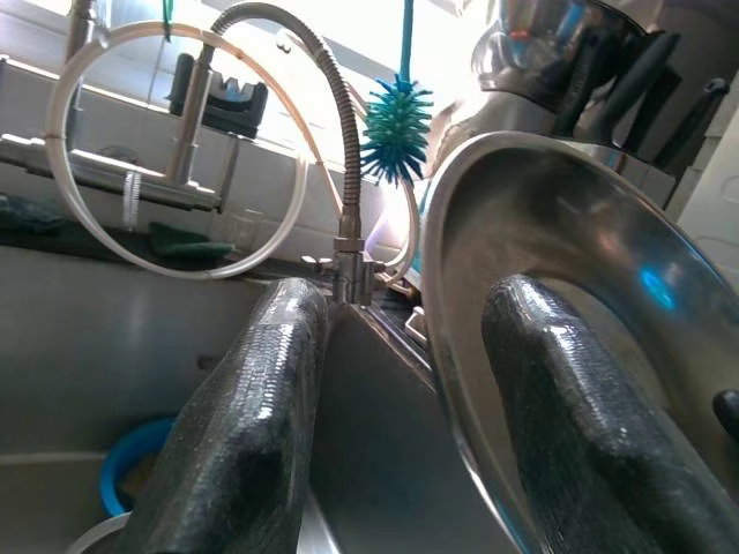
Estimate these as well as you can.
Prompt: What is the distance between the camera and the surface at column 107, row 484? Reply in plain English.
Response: It's roughly 389 mm from the lens.

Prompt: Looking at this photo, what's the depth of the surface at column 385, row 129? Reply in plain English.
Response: The depth is 365 mm.

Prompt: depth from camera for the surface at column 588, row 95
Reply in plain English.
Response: The camera is 419 mm from the surface at column 588, row 95.

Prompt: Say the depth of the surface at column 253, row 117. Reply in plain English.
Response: Somewhere near 477 mm.

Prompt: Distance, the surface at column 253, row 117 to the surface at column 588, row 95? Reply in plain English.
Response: It's about 329 mm.

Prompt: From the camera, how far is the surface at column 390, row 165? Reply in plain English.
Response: Maybe 369 mm.

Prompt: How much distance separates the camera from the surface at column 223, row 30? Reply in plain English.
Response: Depth: 395 mm.

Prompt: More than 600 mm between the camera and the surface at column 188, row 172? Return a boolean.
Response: false

